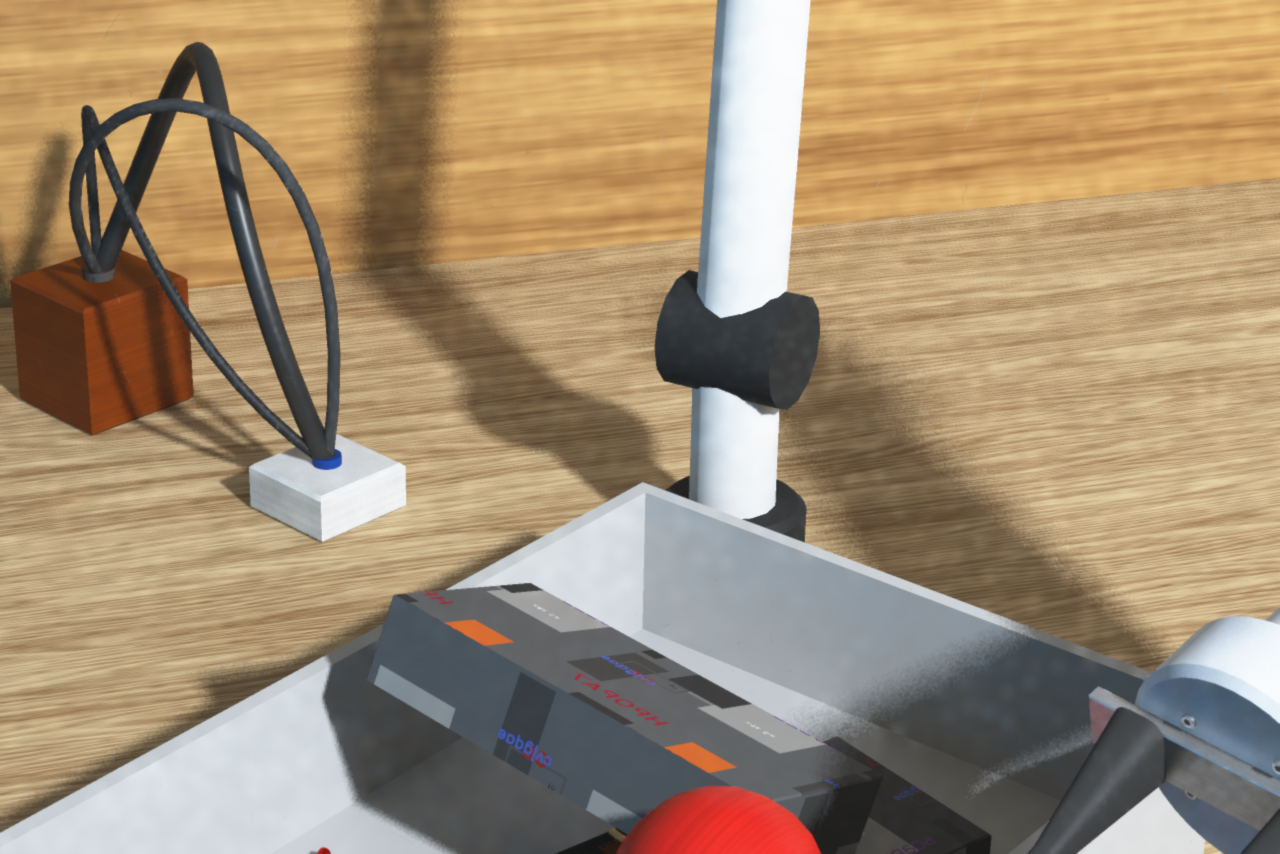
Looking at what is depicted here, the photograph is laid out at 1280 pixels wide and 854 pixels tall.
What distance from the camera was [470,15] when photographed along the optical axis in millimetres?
1691

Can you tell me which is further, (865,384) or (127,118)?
(865,384)

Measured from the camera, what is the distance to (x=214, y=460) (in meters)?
1.501

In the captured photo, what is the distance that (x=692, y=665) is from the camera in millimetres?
1311

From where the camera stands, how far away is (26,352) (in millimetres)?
1542

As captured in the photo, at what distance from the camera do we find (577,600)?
1291mm

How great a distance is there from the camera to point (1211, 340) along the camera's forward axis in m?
1.668

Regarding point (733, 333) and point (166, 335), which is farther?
point (166, 335)

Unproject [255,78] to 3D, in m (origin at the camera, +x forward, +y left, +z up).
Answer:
(1.667, 0.225, 0.204)

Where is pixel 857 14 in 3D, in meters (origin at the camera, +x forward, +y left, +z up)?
(1.770, -0.135, 0.256)

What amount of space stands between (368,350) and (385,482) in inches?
8.26

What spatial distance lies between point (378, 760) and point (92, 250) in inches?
17.19

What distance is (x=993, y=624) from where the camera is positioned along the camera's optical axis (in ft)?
3.955

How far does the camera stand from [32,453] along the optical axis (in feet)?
4.935

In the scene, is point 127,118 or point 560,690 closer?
point 560,690

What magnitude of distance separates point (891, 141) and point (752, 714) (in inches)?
30.04

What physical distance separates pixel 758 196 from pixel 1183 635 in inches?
11.48
